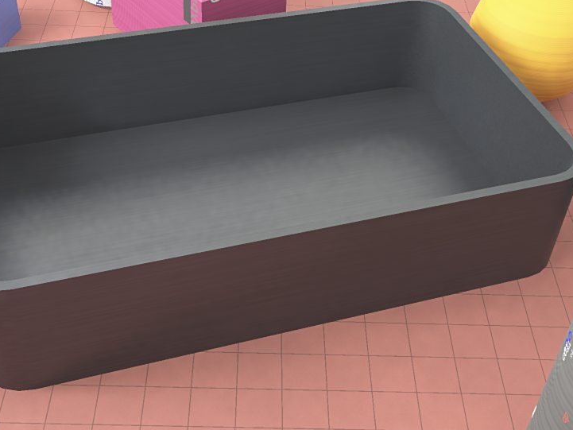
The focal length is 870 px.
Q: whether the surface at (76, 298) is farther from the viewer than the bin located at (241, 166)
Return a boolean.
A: False
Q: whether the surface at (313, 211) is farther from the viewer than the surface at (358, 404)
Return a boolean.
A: True
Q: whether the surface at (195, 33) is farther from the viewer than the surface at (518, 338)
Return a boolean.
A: True
